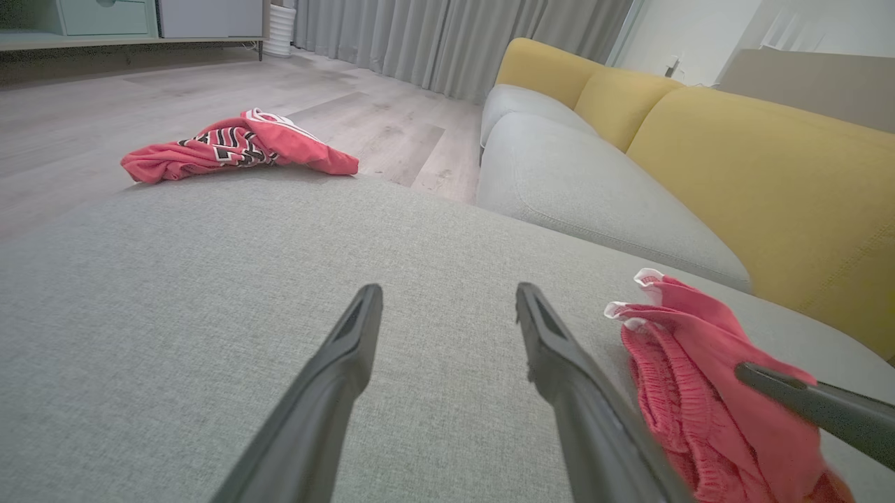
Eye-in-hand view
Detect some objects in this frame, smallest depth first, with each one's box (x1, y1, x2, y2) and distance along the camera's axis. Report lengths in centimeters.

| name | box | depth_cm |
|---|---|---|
| yellow and gray sofa | [478, 38, 895, 359] | 70.0 |
| white basket | [263, 5, 296, 57] | 258.1 |
| gray curtain | [294, 0, 632, 103] | 325.2 |

